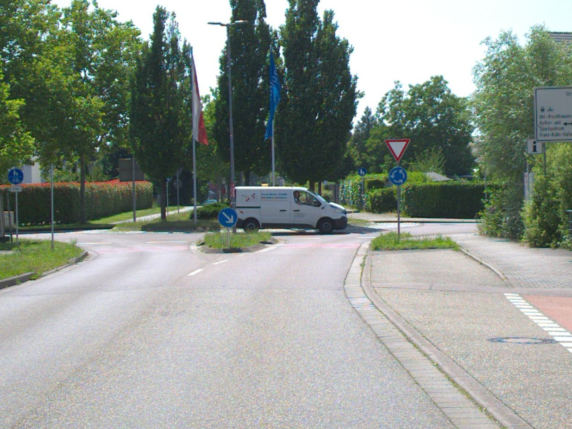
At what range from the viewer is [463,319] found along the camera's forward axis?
66.0 feet

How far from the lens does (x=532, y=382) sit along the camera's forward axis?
1316cm

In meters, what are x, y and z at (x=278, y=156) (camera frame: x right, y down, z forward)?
(-0.37, -2.90, 79.55)

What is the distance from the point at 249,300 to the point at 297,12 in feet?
166

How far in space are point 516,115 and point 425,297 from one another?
26659mm

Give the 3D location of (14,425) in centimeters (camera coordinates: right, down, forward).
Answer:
(-184, 142, 1078)

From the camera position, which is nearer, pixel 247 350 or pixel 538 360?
pixel 538 360

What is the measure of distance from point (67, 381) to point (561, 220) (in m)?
31.2

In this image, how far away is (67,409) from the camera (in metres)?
11.7

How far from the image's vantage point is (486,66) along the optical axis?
5162cm

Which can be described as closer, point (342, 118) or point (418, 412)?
point (418, 412)

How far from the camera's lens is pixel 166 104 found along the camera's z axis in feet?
240

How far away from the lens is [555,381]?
13.1 meters

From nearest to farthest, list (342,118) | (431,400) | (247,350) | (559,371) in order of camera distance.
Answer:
(431,400) → (559,371) → (247,350) → (342,118)

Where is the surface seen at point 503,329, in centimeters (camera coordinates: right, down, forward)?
(257, 135, 1875)

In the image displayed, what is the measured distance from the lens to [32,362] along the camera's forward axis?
1508 centimetres

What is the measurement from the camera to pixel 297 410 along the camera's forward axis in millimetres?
11521

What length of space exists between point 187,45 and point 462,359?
59336 millimetres

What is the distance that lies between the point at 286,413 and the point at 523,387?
7.71 ft

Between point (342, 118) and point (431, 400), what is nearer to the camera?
point (431, 400)

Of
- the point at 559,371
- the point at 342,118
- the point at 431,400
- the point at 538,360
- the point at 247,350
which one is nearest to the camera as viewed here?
the point at 431,400

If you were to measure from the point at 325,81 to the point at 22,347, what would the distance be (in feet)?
182

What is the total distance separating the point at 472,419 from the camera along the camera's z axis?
11.1 meters
